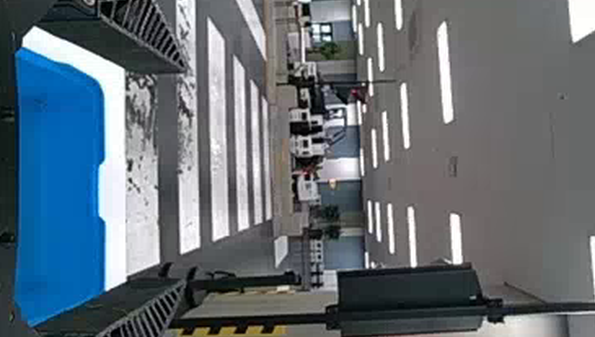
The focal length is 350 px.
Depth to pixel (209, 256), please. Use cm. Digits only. 334.4
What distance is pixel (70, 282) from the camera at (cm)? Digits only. 49.5
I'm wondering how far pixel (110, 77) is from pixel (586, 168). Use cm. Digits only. 249.8
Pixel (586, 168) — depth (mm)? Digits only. 2029
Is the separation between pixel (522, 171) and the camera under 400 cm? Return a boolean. true
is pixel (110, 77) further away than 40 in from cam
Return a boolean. false
